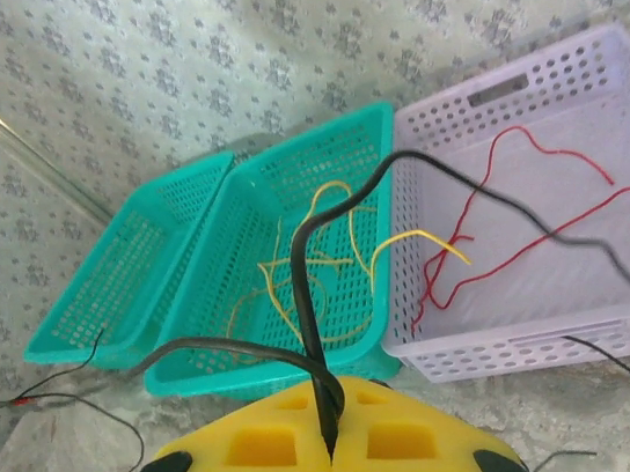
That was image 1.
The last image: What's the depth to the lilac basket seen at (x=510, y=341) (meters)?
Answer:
That's 0.30 m.
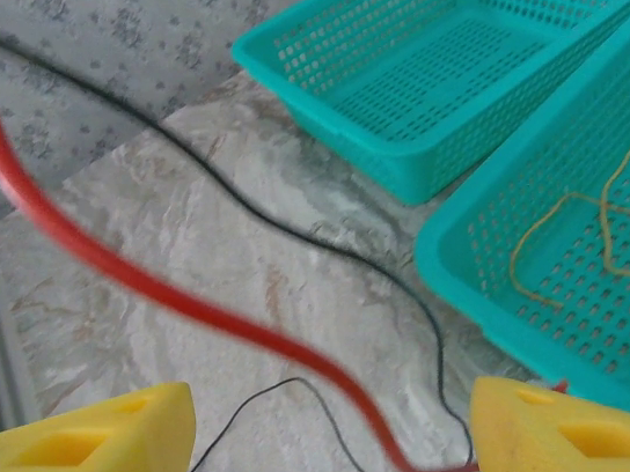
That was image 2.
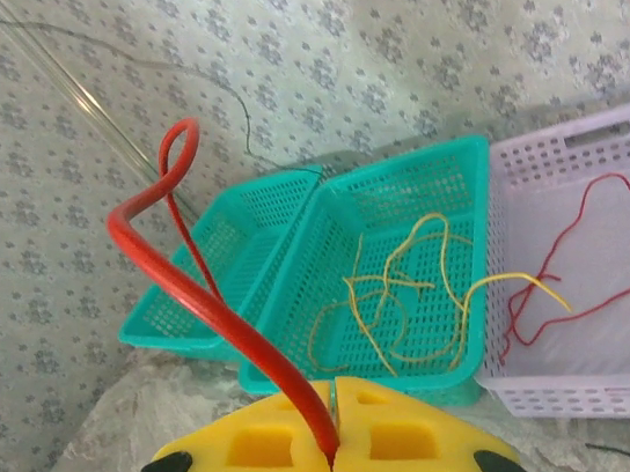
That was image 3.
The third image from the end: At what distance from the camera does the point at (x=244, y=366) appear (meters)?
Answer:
0.52 m or so.
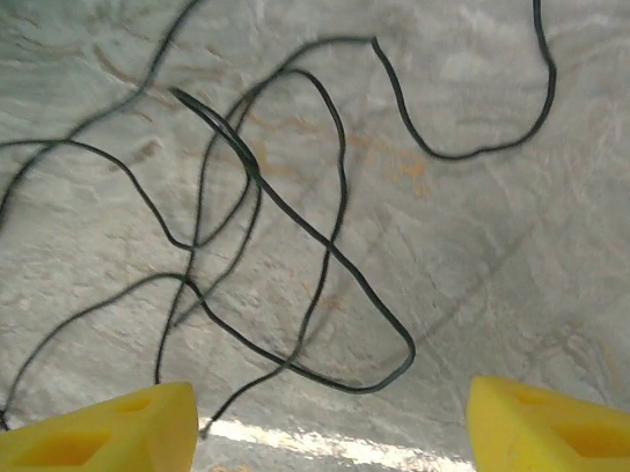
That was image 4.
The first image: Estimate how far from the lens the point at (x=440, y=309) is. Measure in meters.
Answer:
Around 0.43 m.
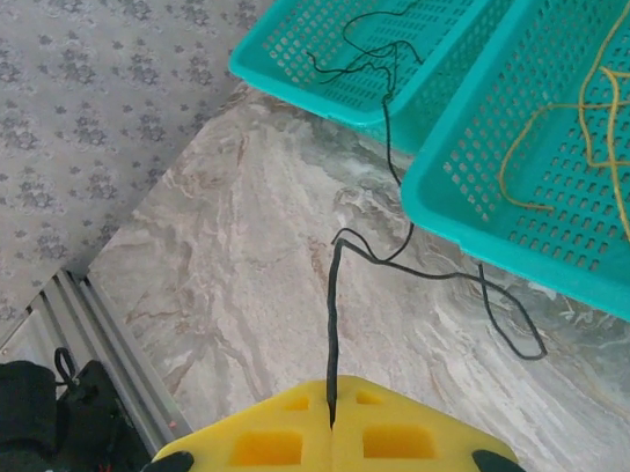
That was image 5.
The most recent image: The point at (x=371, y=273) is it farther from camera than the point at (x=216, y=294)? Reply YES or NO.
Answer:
NO
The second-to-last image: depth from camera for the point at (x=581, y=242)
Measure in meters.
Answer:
I'd estimate 0.12 m.
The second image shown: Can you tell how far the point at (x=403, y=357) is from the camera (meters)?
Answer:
Looks like 0.32 m.
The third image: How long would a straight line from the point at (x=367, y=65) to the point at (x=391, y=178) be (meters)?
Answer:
Approximately 0.16 m.
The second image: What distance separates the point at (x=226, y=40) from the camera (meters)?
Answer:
Roughly 0.65 m.
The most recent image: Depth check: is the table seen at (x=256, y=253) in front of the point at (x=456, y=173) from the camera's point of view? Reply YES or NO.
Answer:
NO
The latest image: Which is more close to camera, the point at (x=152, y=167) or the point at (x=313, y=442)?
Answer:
The point at (x=313, y=442), it seems.
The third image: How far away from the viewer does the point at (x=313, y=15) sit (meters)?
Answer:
It's roughly 0.61 m from the lens.
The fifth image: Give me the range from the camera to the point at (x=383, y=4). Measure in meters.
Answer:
Estimated at 0.58 m.
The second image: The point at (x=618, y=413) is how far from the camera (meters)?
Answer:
I'd estimate 0.07 m.
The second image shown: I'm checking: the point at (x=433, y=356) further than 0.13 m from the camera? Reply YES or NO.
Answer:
YES
